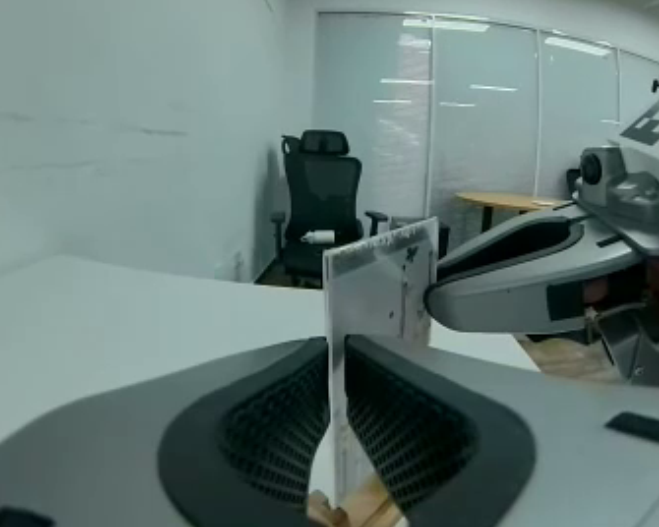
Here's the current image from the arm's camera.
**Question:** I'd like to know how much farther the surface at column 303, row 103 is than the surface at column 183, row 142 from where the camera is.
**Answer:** 1089 mm.

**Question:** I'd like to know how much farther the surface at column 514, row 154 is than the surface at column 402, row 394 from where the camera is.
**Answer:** 2031 mm.

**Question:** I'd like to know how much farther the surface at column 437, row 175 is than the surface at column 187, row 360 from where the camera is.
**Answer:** 1898 mm.

